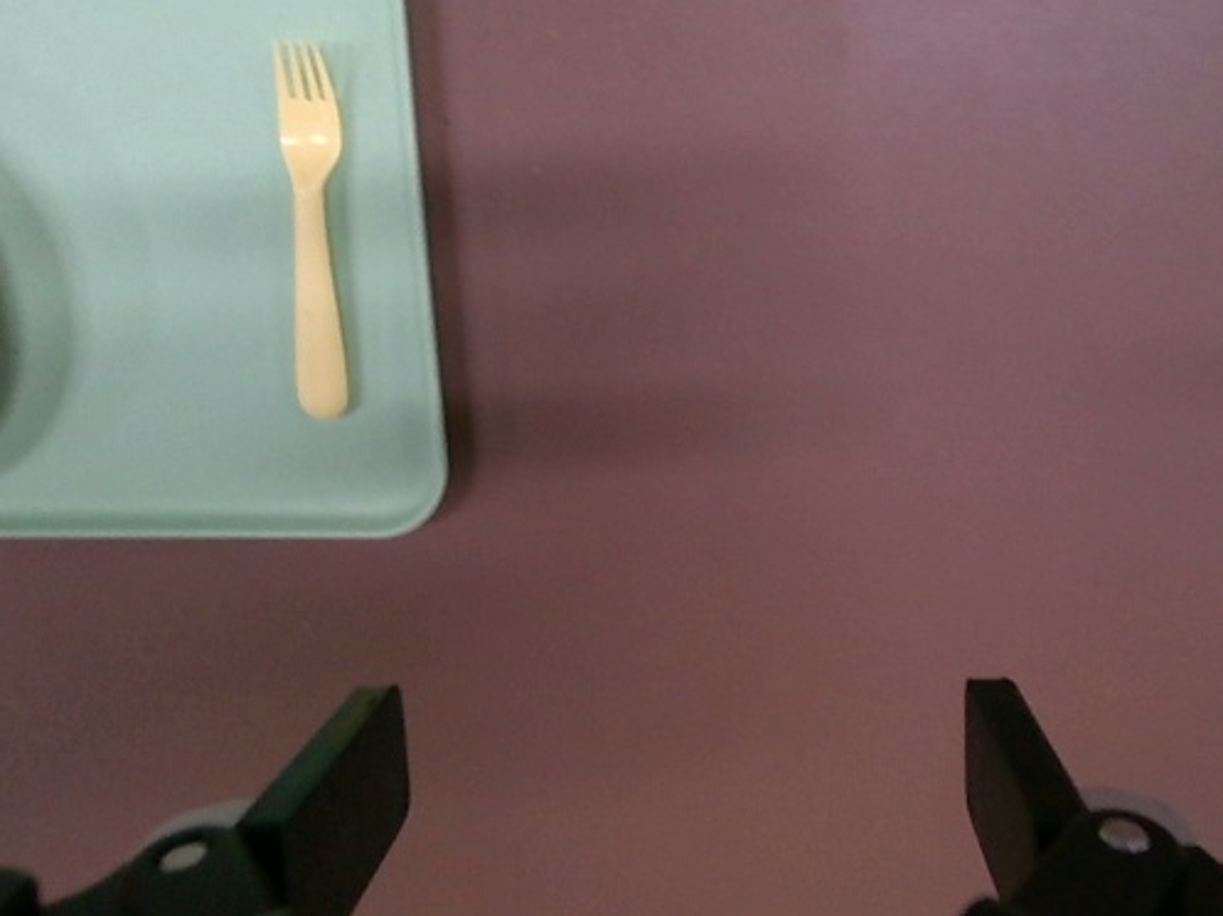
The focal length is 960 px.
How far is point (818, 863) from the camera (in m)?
0.485
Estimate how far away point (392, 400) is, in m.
0.418
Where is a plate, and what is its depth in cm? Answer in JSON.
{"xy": [121, 185], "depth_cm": 39.6}
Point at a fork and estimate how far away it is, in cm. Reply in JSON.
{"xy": [308, 104], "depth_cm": 38.4}
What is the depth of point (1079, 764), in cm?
46.6
